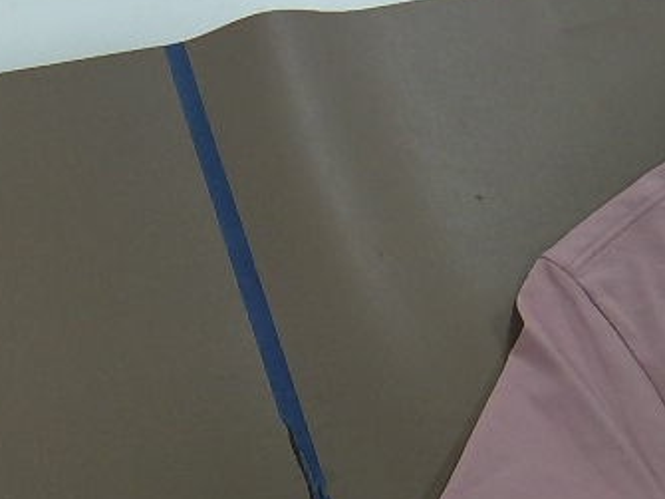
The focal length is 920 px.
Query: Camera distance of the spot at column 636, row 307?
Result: Roughly 448 millimeters from the viewpoint.
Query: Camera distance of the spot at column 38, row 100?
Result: Roughly 432 millimeters from the viewpoint.
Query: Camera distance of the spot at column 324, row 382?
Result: Roughly 399 millimeters from the viewpoint.
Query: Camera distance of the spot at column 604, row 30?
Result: Roughly 518 millimeters from the viewpoint.
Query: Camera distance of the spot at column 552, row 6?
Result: Roughly 518 millimeters from the viewpoint.
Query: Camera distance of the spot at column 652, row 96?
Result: Roughly 505 millimeters from the viewpoint.
